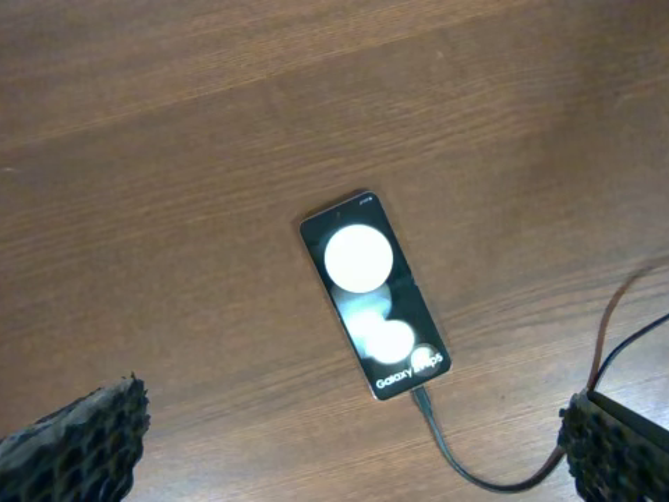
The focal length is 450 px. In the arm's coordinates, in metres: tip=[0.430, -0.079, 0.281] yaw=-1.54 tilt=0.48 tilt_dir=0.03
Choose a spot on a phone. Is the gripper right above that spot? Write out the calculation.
Phone: pixel (375, 294)
Spot straight below the gripper: (362, 301)
Offset right in the picture: about 0.011 m
Offset up in the picture: about 0.006 m
Picture right, in the arm's axes = (cos(yaw), sin(yaw)) = (cos(-1.54), sin(-1.54)) = (0.031, -1.000)
Picture up, in the arm's axes = (-sin(yaw), cos(yaw)) = (1.000, 0.031)
Move = offset right * picture right + offset up * picture up = 0.011 * (0.031, -1.000) + 0.006 * (1.000, 0.031) = (0.006, -0.011) m
New position = tip + move = (0.430, -0.079) + (0.006, -0.011) = (0.436, -0.090) m
Length of the move = sqrt(0.006^2 + (-0.011)^2) = 0.013 m
Lined up (within 0.02 m)? 0.013 < 0.02, so yes
